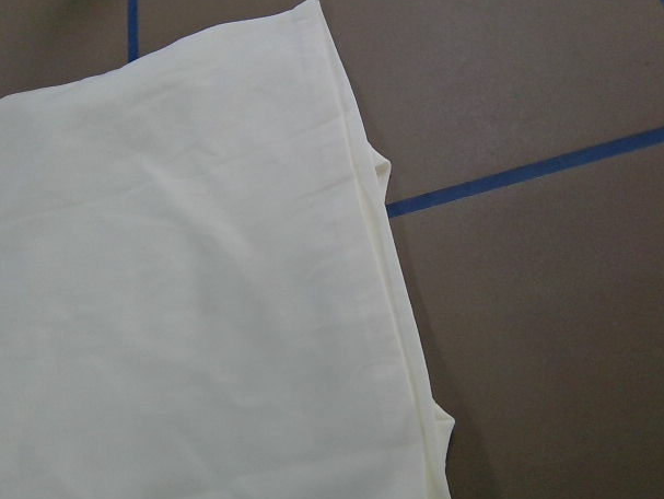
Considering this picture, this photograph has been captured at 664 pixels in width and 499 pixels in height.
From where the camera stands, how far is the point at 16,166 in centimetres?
42.5

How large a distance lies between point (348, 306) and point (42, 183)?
281 millimetres

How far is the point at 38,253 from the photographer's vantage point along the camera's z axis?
0.381 m

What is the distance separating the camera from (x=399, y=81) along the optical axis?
365 mm

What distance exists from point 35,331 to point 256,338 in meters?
0.164

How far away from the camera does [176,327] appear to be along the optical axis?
32.5 cm

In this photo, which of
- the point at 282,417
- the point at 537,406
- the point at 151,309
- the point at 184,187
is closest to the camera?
the point at 537,406

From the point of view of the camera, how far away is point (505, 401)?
26.6 cm

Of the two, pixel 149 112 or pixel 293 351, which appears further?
pixel 149 112

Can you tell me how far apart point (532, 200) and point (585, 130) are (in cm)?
5.9

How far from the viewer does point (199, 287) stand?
0.333 metres

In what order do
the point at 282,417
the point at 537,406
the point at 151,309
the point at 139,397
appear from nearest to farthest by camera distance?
the point at 537,406, the point at 282,417, the point at 139,397, the point at 151,309

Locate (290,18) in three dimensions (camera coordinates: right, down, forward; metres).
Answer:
(-0.034, -0.189, 0.414)

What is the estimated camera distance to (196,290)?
332 millimetres

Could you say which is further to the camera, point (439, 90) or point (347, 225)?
point (439, 90)

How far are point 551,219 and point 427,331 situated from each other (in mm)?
99

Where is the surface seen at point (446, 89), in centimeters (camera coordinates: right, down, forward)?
(8.0, -11.2, 35.2)

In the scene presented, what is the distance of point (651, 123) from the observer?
0.306m

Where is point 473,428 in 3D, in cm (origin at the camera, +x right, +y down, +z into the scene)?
(7.4, 9.4, 26.5)

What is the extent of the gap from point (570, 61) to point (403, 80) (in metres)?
0.111

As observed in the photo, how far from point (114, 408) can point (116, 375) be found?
0.020 m

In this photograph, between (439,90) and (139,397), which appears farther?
(439,90)

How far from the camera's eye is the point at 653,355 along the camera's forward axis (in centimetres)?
25.7
